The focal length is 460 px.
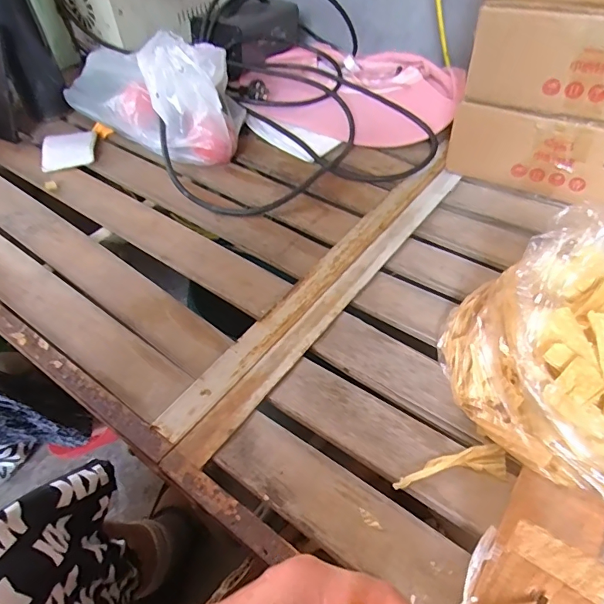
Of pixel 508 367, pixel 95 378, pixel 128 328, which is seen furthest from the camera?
pixel 128 328

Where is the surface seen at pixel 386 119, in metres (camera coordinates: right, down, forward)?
(0.139, -0.298, 0.751)

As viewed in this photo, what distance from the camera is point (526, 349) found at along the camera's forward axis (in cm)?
30.2

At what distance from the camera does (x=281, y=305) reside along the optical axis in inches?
20.21

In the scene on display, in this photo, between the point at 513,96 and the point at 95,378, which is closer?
the point at 95,378

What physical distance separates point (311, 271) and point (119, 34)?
0.696 m

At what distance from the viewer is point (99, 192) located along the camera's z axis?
63.8cm

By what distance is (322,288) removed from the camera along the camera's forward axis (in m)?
0.528

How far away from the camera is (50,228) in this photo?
604 mm

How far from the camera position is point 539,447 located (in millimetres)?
337

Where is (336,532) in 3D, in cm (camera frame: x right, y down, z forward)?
(2.7, 17.6, 35.1)

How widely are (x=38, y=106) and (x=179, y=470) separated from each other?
767 mm

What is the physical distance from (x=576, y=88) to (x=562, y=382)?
38.6 cm

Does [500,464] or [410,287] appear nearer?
[500,464]

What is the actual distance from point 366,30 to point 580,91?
23.00 inches

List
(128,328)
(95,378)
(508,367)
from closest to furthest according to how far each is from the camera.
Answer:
(508,367)
(95,378)
(128,328)

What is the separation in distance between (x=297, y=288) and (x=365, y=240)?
0.118 m

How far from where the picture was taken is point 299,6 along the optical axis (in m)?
0.980

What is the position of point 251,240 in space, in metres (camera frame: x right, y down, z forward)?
(-0.065, -0.080, 0.591)

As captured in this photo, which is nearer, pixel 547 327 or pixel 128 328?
pixel 547 327

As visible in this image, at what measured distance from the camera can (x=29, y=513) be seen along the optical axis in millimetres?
340

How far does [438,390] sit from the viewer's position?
0.423 meters

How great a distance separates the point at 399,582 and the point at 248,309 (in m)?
0.298
